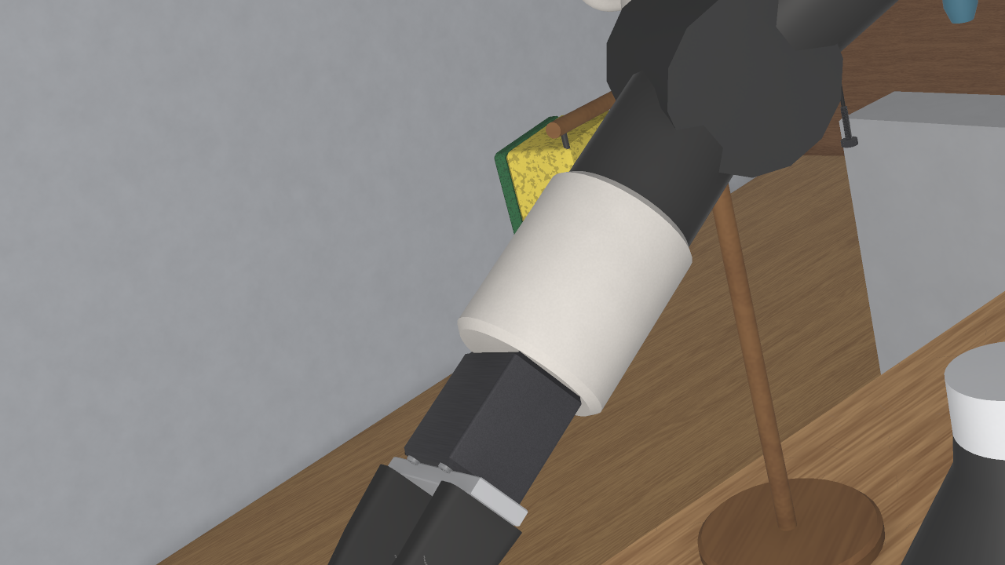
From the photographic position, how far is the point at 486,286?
1.441 feet

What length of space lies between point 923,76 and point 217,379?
7.755 ft

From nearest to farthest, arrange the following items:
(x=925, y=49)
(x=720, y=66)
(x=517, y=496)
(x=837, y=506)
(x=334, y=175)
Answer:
(x=517, y=496), (x=720, y=66), (x=837, y=506), (x=334, y=175), (x=925, y=49)

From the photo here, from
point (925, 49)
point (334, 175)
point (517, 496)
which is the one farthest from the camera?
point (925, 49)

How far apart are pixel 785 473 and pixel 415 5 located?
2.63m

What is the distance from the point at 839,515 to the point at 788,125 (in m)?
0.40

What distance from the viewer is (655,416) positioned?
9.594ft

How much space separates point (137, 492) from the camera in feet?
9.27

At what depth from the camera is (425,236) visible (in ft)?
10.93

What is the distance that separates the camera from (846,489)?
80.6 centimetres

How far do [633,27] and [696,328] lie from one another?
9.405 feet

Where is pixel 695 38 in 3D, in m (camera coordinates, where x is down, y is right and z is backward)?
(-0.084, 0.066, -0.438)

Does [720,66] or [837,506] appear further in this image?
[837,506]

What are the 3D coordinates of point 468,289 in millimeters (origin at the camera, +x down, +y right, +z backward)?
(20, -93, -3450)

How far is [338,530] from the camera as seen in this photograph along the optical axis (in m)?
2.81

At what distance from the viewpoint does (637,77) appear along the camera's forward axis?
18.32 inches

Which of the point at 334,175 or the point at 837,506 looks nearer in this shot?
the point at 837,506

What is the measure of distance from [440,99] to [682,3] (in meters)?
2.90

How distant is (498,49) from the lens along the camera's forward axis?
3.45 meters

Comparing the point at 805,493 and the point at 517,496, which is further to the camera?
the point at 805,493

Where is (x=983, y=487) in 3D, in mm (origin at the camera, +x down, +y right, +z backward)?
(49, 115, -304)

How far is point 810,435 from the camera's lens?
90.4 cm

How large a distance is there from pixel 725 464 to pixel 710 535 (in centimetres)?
190.1
